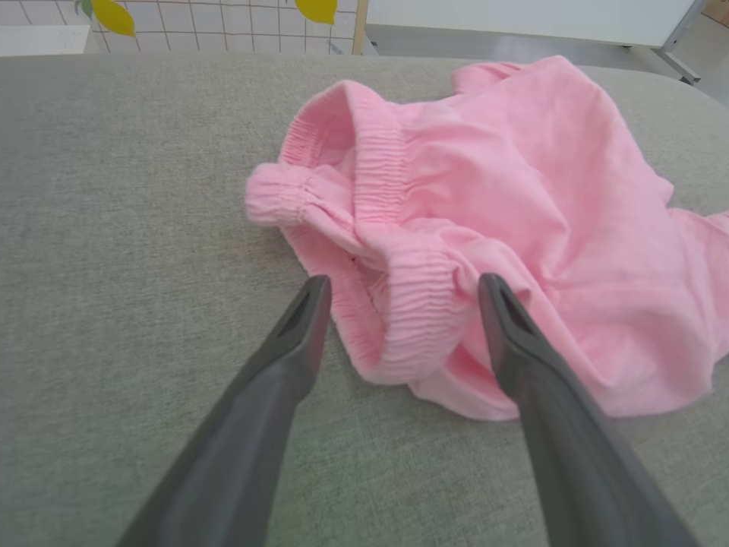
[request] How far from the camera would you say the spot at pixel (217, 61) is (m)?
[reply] The spot at pixel (217, 61) sits about 0.238 m away.
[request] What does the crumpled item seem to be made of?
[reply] Soft knit fabric
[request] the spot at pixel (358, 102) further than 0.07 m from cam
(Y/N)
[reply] Y.
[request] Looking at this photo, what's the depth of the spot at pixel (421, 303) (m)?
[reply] Close to 0.114 m.
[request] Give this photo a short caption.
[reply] Gripper reaching for a pink garment
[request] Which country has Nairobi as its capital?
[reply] Kenya
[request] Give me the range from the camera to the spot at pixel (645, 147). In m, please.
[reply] Approximately 0.276 m.
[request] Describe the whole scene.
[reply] A crumpled pink garment with ribbed edges lies on a grey-green surface, with two dark gripper fingers reaching towards it from the bottom of the view. Behind the surface are a white area with a grid pattern and yellow lemon-like shapes, and a plain white panel.
